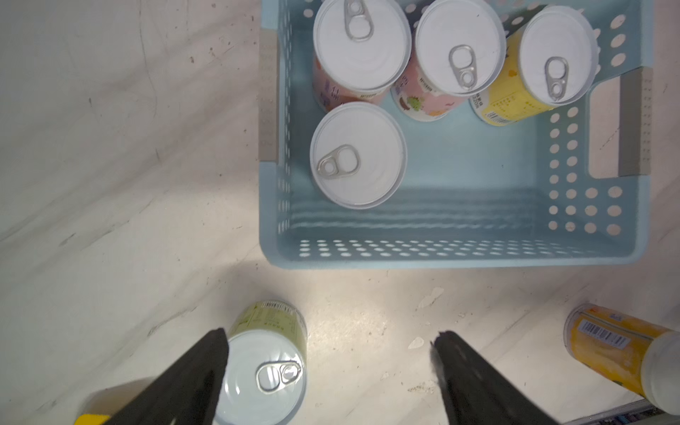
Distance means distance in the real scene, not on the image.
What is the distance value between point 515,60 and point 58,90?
1.304 feet

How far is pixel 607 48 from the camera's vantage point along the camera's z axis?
0.670 feet

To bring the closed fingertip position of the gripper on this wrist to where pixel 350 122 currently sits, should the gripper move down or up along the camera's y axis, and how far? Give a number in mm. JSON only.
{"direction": "up", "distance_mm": 111}

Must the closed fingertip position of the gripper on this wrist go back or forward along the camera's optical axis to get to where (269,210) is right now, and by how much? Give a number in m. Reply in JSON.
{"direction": "forward", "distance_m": 0.057}

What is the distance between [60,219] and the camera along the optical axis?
21.4 centimetres

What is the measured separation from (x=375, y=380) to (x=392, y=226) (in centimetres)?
15.2

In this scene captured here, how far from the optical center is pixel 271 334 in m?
0.178

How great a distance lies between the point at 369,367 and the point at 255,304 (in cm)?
13.3

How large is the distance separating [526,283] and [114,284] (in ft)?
1.387

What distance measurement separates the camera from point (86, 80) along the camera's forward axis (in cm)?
21.5

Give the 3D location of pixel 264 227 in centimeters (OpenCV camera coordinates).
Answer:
(-4.4, 1.1, 15.1)

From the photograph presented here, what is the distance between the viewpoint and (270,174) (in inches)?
5.98

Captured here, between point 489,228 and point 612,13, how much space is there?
19.5 cm

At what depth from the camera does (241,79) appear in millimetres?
230

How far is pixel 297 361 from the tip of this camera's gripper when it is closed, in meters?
0.107

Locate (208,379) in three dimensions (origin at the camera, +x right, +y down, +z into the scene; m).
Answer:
(-0.045, 0.057, 0.085)

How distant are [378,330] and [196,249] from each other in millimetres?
198

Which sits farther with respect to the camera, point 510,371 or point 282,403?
point 510,371

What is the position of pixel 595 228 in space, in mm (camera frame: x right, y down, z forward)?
(232, 16, 211)

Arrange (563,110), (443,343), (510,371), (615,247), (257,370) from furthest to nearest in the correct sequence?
1. (510,371)
2. (563,110)
3. (615,247)
4. (257,370)
5. (443,343)

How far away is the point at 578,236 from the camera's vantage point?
224 millimetres

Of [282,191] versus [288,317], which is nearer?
[282,191]

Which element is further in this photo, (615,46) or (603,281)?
(603,281)

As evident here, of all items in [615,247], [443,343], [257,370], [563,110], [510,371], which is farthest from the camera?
[510,371]

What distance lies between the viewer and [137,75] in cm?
22.0

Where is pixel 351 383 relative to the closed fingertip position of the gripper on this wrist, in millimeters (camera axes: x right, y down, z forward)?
(18, 117, 151)

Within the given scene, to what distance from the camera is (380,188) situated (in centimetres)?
18.6
